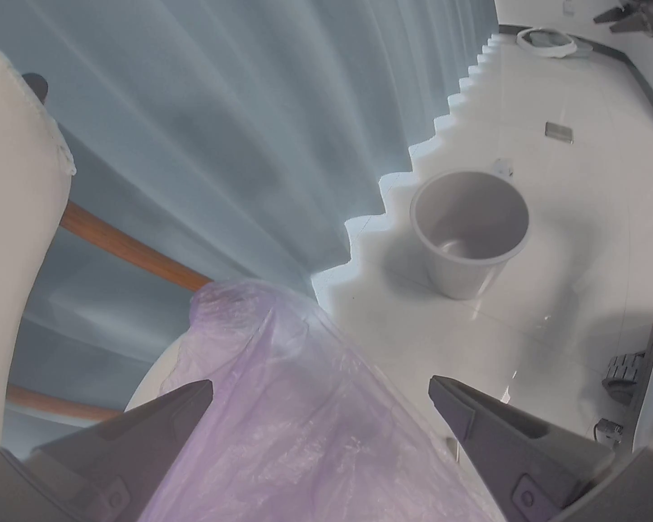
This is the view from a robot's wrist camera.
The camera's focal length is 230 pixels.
How far are point (389, 59) and point (155, 229) from each other?
(1) 148.9 cm (2) 68.1 cm
Answer: (2)
What's the as-the-crow-flies distance from point (255, 69) to point (483, 249)?
(1) 71.7 cm (2) 138.7 cm
Answer: (1)
Point (392, 64) is how far from point (416, 362)?
(1) 80.5 cm (2) 141.0 cm
Answer: (1)
How far back from the lens is point (389, 59)?
(1) 108.2 cm (2) 234.1 cm (3) 50.0 cm (4) 23.1 cm
Answer: (3)
Tell me how far into the scene point (256, 204) sits, measured from the camera.
(1) 73.2 cm (2) 51.5 cm
Answer: (2)
